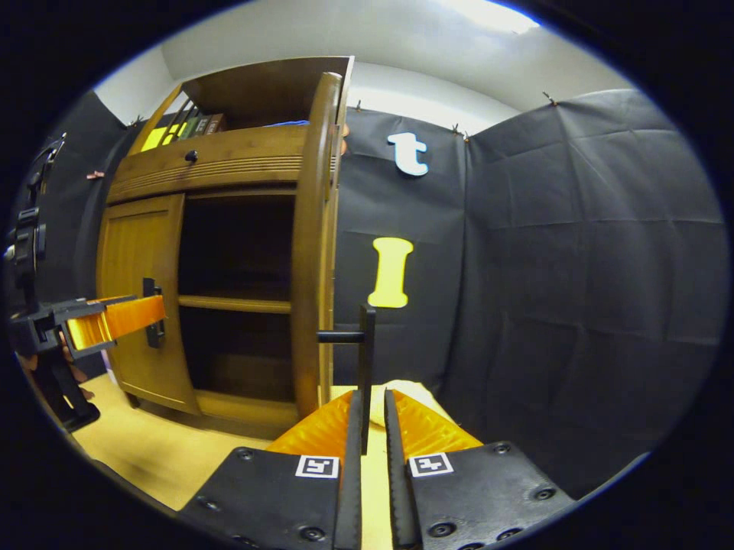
Does the gap between the lens and point (x=545, y=331) exceed 100 centimetres? True or false? -> False.
Next, the distance between point (x=377, y=125) and point (x=261, y=169). Tell me briefly. -> ~97.1 centimetres
Range to point (x=499, y=371)? Tell me briefly. -> Roughly 80.4 centimetres.
